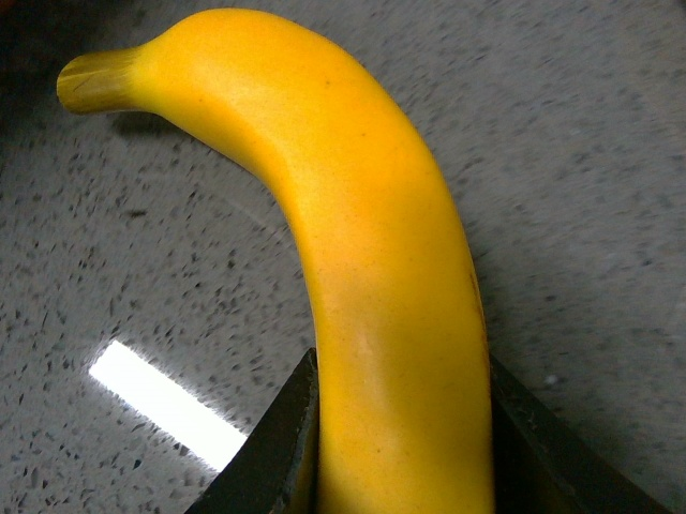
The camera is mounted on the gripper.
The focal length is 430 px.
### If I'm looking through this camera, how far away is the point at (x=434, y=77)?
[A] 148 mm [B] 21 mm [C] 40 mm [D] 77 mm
A

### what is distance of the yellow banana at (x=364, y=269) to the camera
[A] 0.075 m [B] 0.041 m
A

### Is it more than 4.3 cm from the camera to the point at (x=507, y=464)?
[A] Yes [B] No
A

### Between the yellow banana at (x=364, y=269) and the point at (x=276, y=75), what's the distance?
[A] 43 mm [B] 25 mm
A

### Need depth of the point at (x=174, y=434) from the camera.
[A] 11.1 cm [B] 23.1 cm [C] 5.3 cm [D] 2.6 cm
A

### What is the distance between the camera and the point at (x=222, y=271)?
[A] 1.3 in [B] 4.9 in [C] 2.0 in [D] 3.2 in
B

